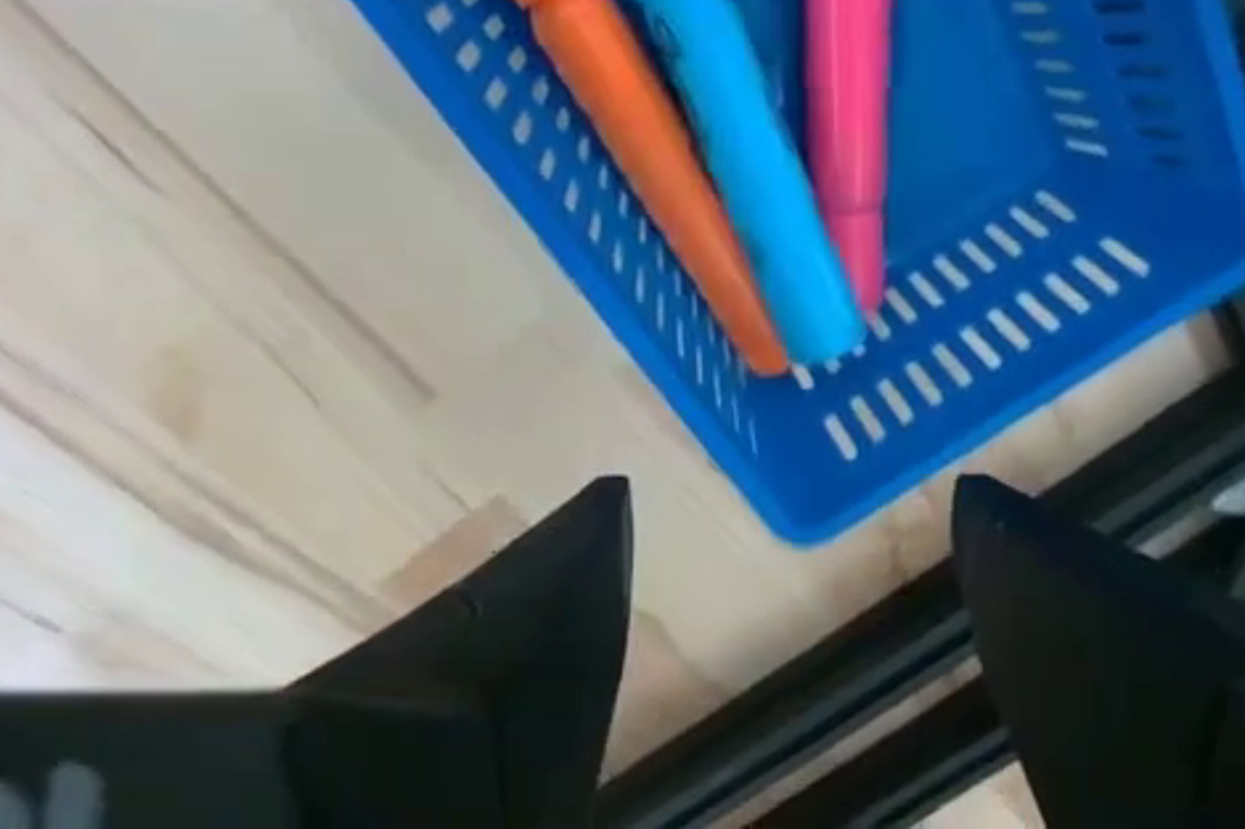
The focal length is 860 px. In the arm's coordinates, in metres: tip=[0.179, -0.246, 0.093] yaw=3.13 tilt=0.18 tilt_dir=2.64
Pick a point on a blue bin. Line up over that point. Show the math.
Blue bin: at (923, 192)
Where the gripper would land: (695, 272)
Offset right in the picture ≈ 0.057 m
Offset up in the picture ≈ 0.012 m
Picture right, in the arm's axes = (cos(yaw), sin(yaw)) = (cos(3.13), sin(3.13)) = (-1.000, 0.012)
Picture up, in the arm's axes = (-sin(yaw), cos(yaw)) = (-0.012, -1.000)
Move = offset right × picture right + offset up × picture up = 0.057 × (-1.000, 0.012) + 0.012 × (-0.012, -1.000) = (-0.057, -0.011) m
Target = tip + move = (0.179, -0.246) + (-0.057, -0.011) = (0.122, -0.257) m
Distance to move = √((-0.057)² + (-0.011)²) = 0.058 m
Lined up to begin with (within 0.02 m)? 0.058 ≥ 0.02, so no
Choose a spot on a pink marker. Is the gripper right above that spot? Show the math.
Pink marker: at (846, 59)
Where the gripper would land: (695, 272)
Offset right in the picture ≈ 0.030 m
Offset up in the picture ≈ 0.043 m
Picture right, in the arm's axes = (cos(yaw), sin(yaw)) = (cos(3.13), sin(3.13)) = (-1.000, 0.012)
Picture up, in the arm's axes = (-sin(yaw), cos(yaw)) = (-0.012, -1.000)
Move = offset right × picture right + offset up × picture up = 0.030 × (-1.000, 0.012) + 0.043 × (-0.012, -1.000) = (-0.031, -0.043) m
Target = tip + move = (0.179, -0.246) + (-0.031, -0.043) = (0.148, -0.289) m
Distance to move = √((-0.031)² + (-0.043)²) = 0.053 m
Lined up (within 0.02 m)? 0.053 ≥ 0.02, so no
